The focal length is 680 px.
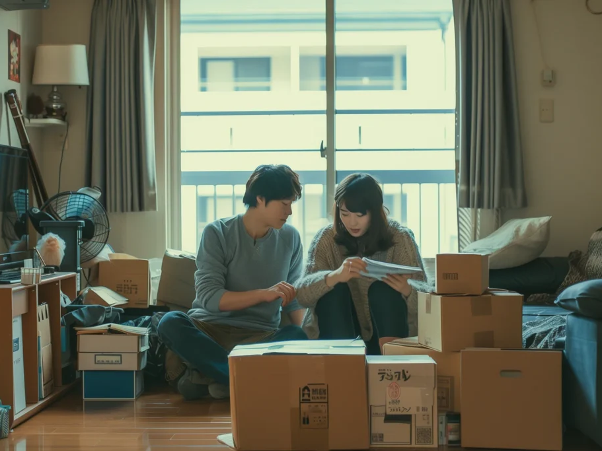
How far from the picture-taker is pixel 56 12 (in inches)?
155

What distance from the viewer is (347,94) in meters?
3.99

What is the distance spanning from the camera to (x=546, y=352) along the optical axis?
6.99ft

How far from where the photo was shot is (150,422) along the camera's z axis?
254 centimetres

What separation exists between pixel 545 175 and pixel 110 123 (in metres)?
2.49

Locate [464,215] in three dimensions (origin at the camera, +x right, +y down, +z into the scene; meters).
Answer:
(0.94, -0.06, 3.90)

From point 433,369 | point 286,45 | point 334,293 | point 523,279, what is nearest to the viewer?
point 433,369

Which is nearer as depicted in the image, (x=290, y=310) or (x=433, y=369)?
(x=433, y=369)

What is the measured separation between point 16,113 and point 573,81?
304cm

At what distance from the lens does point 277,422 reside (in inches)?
82.8

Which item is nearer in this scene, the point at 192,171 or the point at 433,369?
the point at 433,369

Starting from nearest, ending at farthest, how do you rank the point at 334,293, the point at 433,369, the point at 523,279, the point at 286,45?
the point at 433,369, the point at 334,293, the point at 523,279, the point at 286,45

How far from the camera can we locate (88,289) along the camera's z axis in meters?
3.24

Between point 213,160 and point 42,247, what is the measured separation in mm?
1329

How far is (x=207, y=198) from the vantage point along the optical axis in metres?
4.17

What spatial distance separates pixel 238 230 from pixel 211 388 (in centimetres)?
67

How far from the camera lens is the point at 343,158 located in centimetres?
398

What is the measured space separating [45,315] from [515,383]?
1890 millimetres

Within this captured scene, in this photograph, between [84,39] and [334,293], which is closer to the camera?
[334,293]

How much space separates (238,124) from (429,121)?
114 cm

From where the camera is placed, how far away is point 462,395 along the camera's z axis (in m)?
2.14

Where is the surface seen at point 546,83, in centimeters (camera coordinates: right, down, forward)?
(139, -80, 384)

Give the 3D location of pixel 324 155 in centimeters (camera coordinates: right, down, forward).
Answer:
(14, -41, 396)
